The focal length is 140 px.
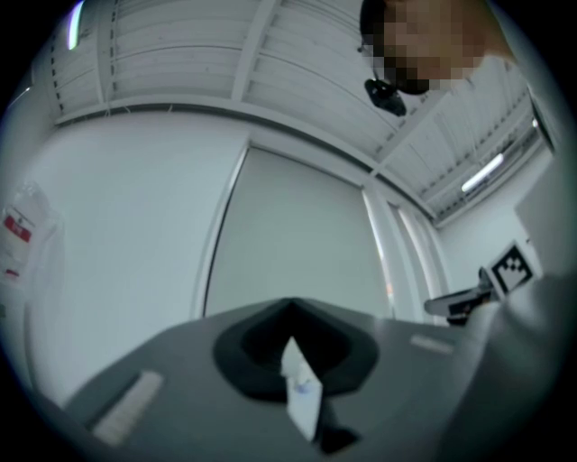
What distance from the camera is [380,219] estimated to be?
135.9 centimetres

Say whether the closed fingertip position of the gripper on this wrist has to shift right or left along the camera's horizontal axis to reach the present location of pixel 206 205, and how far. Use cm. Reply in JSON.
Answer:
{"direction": "left", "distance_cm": 39.8}

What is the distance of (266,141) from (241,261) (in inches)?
46.53

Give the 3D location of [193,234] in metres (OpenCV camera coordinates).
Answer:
(-0.395, 0.014, 0.497)

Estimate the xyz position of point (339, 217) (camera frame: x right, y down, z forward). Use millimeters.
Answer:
(457, -116, 1174)

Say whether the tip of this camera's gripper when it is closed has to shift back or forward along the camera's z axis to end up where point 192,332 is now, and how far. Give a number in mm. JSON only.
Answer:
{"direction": "back", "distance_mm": 51}

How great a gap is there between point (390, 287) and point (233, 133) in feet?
6.438

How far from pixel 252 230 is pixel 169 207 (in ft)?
1.499

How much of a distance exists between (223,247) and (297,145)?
1210 millimetres

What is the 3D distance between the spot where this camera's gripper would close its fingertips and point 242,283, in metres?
0.607

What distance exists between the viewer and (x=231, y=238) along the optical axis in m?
0.715

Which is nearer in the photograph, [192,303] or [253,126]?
[192,303]

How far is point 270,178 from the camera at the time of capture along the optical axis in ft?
3.518

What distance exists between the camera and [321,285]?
0.786 meters

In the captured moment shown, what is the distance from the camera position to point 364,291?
0.891m

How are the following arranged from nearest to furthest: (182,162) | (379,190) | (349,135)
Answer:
(182,162) < (349,135) < (379,190)

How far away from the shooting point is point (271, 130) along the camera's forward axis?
1.203 meters

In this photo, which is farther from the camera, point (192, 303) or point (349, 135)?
point (349, 135)

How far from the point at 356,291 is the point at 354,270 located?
15.7cm

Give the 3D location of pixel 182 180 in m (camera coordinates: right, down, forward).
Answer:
(-0.558, -0.263, 0.584)

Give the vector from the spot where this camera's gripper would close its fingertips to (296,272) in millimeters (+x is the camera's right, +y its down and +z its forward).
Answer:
(36, 187, 659)

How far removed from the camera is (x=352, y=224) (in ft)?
3.961

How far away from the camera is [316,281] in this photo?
0.787 m

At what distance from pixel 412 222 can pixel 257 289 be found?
2.425 m

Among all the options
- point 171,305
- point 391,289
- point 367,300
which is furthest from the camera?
point 391,289

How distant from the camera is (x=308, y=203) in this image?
110.0cm

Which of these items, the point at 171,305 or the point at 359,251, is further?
the point at 359,251
